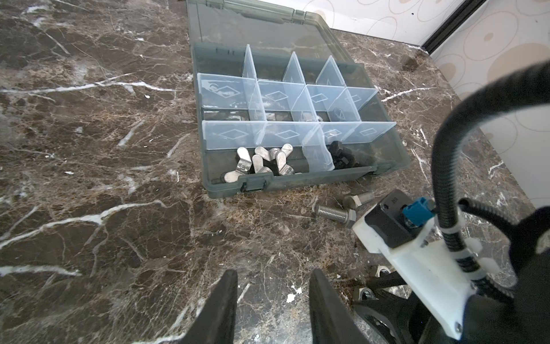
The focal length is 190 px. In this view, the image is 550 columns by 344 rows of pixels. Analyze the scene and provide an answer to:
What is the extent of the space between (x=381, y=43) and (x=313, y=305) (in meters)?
0.648

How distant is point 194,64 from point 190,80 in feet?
0.188

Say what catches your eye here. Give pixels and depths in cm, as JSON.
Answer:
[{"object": "table", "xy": [119, 238], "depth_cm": 19.1}]

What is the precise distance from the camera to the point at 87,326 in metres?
0.162

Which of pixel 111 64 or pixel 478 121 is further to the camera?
pixel 111 64

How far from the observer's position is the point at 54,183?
194 mm

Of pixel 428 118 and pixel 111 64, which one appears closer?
pixel 111 64

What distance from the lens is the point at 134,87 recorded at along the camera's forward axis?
261 millimetres

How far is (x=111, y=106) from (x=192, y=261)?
20.5 cm

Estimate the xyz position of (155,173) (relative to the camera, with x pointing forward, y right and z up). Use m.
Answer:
(0.226, -0.137, -0.003)

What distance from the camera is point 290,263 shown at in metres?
0.230

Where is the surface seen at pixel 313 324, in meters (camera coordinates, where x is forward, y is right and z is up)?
(0.087, 0.018, -0.065)

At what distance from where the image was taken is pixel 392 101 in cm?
43.0

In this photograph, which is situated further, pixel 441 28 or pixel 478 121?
pixel 441 28

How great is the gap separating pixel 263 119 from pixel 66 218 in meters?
0.218

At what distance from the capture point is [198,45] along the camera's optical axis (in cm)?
26.0

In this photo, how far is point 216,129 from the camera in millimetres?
216

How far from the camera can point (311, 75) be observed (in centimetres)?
34.9
